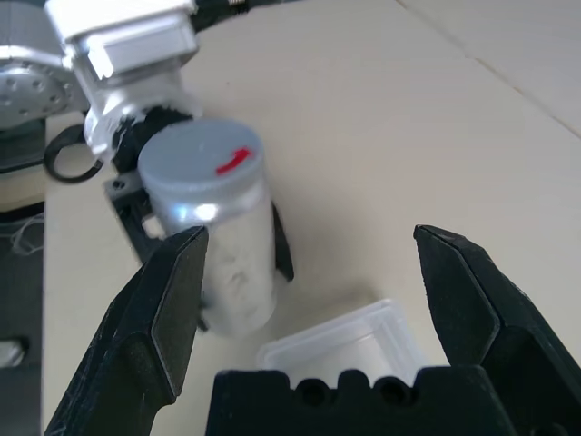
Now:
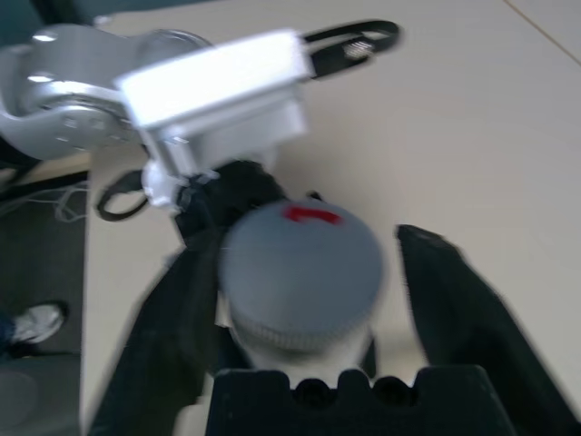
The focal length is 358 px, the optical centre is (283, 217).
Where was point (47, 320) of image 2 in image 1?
[7, 357]
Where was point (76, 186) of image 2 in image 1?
[33, 218]
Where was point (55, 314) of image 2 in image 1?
[15, 350]
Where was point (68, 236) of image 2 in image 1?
[27, 269]
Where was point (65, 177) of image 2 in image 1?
[22, 209]
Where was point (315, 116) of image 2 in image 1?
[257, 113]
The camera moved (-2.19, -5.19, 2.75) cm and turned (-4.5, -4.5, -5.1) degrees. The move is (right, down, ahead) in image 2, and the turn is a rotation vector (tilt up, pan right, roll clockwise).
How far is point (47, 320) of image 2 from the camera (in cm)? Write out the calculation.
In image 1: (7, 357)
Lens distortion: small
Without the rotation = (7, 357) rotated by (4.5, 4.5, 5.1) degrees = (46, 297)
Disparity in y = 297 - 320 = -23 px
Pixels from centre = 297 - 217 = 80 px
Depth = (focal length × move down - pixels from centre × move ahead) / disparity = (358 × (-5.19) - 80 × 2.75) / (-23) = (-1858.02 - 220) / (-23) = -2078.02 / (-23) = 90.3 cm
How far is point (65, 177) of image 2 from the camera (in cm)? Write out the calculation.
In image 1: (22, 209)
Lens distortion: small
Without the rotation = (22, 209) rotated by (4.5, 4.5, 5.1) degrees = (64, 161)
Disparity in y = 161 - 177 = -16 px
Pixels from centre = 161 - 217 = -56 px
Depth = (focal length × move down - pixels from centre × move ahead) / disparity = (358 × (-5.19) - (-56) × 2.75) / (-16) = (-1858.02 - (-154)) / (-16) = -1704.02 / (-16) = 106.5 cm
